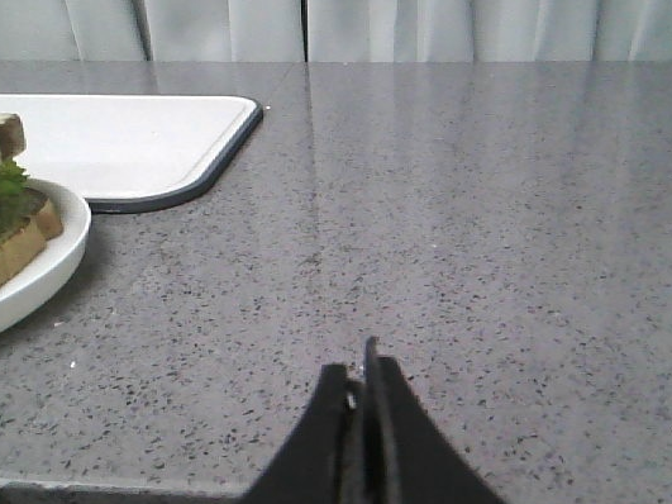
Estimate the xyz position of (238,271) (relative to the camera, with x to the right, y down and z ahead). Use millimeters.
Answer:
(-49, 10, 315)

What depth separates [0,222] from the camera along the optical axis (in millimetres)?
317

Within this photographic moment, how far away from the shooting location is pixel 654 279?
29.7 cm

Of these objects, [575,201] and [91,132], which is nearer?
[575,201]

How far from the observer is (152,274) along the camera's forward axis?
12.36 inches

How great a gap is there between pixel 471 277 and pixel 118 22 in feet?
2.04

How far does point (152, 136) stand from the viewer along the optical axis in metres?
0.49

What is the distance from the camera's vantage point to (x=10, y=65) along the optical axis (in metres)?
0.76

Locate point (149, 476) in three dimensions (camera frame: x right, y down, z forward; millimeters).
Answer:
(-59, 71, 203)

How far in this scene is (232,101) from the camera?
0.57m

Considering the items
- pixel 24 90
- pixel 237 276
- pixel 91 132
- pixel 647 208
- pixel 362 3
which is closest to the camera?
pixel 237 276

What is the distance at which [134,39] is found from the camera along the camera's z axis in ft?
2.49

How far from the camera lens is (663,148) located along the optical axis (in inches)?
17.87

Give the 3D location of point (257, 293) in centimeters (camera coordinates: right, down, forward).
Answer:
(-3.7, 1.9, 29.6)

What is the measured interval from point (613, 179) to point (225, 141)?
27.4 cm

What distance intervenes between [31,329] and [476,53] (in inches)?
23.75

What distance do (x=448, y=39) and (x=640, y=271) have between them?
1.587ft

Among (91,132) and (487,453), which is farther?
(91,132)

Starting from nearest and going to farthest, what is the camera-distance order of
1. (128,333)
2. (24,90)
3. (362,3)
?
1. (128,333)
2. (24,90)
3. (362,3)

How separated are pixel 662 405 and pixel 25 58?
2.642 feet

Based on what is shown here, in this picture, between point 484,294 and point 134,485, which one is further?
point 484,294

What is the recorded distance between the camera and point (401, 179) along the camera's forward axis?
417 millimetres

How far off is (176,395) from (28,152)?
304mm
